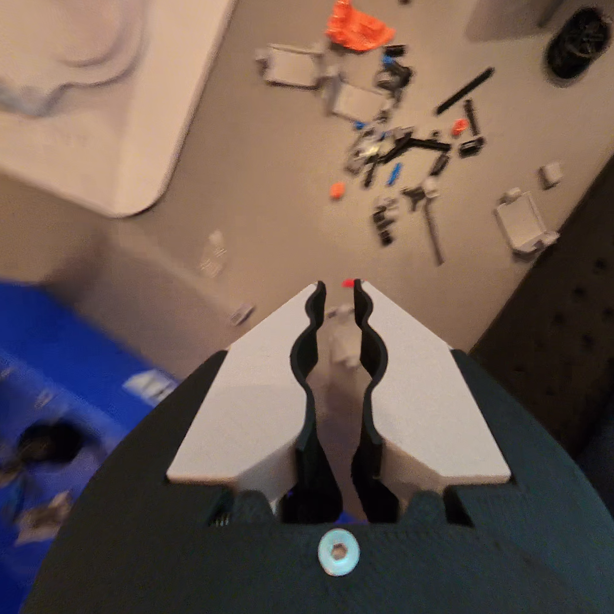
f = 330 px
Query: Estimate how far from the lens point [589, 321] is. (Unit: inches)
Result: 7.8 in.
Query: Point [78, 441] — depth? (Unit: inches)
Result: 9.9 in.
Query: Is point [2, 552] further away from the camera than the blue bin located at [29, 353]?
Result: Yes.
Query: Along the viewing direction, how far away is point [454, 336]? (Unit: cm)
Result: 23.0 cm.
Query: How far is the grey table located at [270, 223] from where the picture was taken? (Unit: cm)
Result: 24.4 cm.
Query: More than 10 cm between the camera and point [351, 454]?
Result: Yes.
